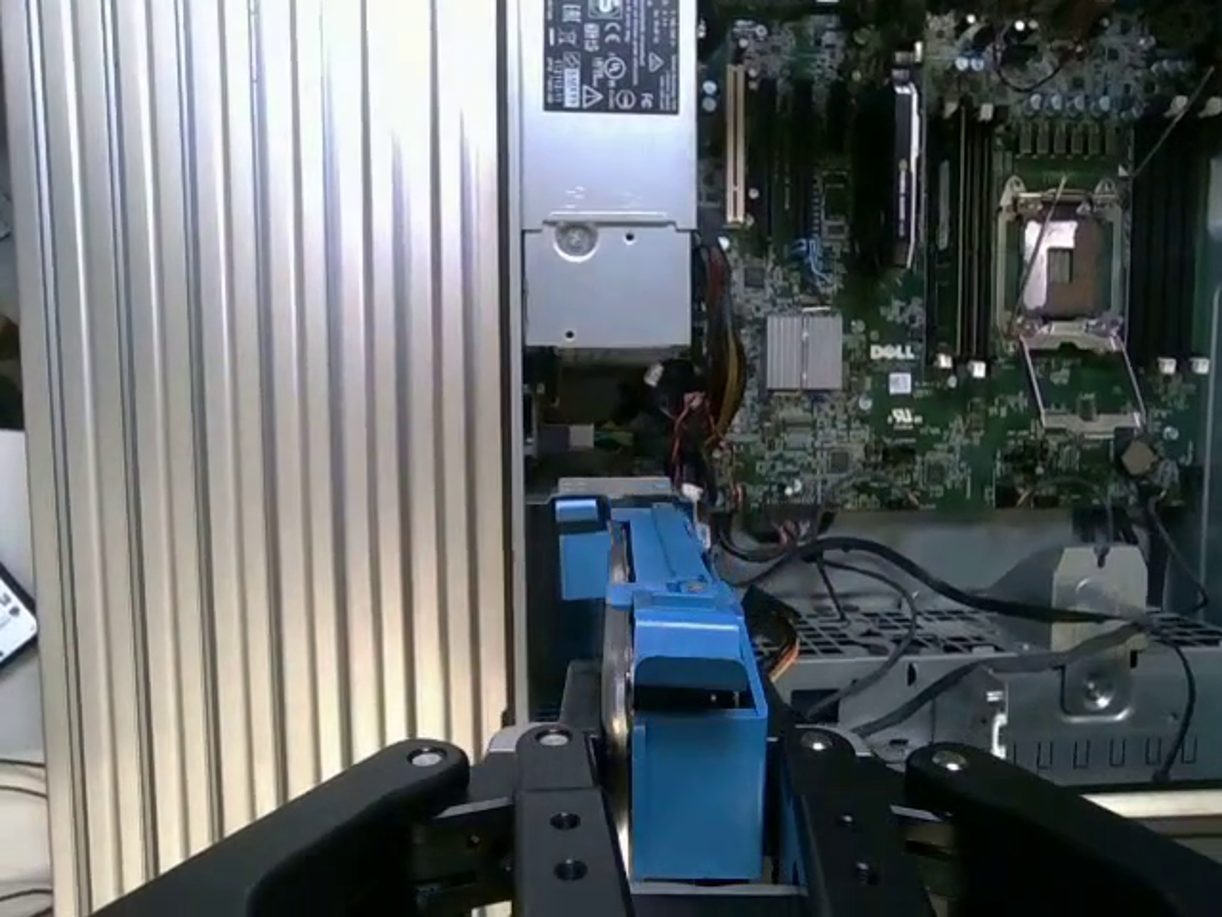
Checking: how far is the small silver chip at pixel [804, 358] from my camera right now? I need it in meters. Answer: 0.423
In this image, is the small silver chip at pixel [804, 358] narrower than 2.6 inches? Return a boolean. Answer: true
